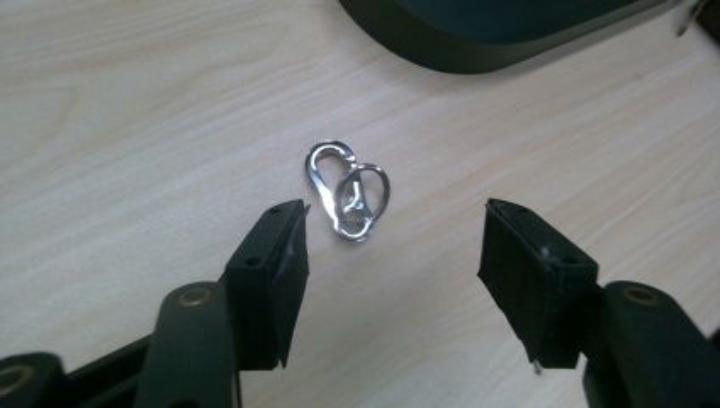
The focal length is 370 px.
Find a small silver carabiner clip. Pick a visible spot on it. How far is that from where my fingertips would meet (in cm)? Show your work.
Where the fingertips would meet: at (393, 225), depth ≈ 11.2 cm
Small silver carabiner clip: at (354, 218), depth ≈ 17.0 cm
Ahead = object depth - fingertip depth = 17.0 - 11.2 = 5.8 cm
Right of the fingertips ≈ -1.3 cm
Down from the fingertips ≈ 0.0 cm
Distance = √(ahead² + right² + down²) = √(5.8² + (-1.3)² + 0.0²) = 5.9 cm
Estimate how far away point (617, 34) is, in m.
0.235
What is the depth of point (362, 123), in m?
0.180
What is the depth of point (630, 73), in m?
0.232
